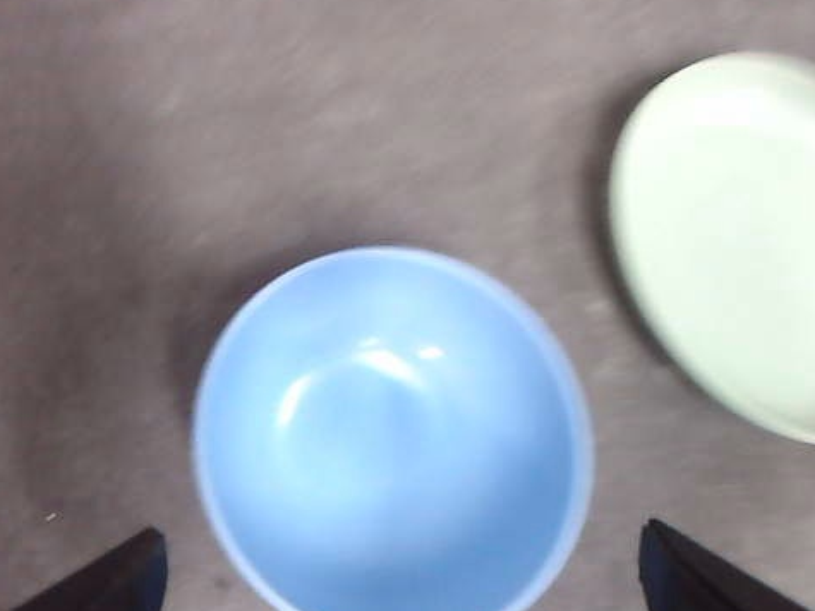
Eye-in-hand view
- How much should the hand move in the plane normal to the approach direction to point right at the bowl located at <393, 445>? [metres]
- left by 0.006 metres, down by 0.069 metres
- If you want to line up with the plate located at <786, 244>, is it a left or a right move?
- right
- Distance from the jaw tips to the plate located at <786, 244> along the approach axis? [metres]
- approx. 0.290 metres
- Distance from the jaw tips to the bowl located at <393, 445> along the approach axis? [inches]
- approx. 6.8 inches
